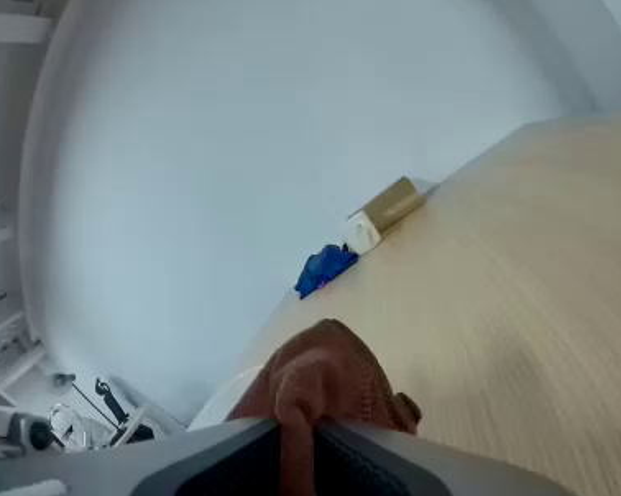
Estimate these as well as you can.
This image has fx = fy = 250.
> In this picture, how far from the camera is point column 214, row 337? Use centimetres.
127.3
> In this picture, how far from the camera is point column 401, row 150? Use centimetres.
71.7
> In this picture, how far from the camera is point column 248, row 422? Use centimetres.
8.3
> In this picture, how far from the camera is the cloth at column 321, row 383? Use centimetres.
9.6
> In this picture, how far from the camera is point column 335, row 276? Use centimetres.
64.0
> In this picture, how far from the camera is point column 513, row 206? Use centimetres.
28.6
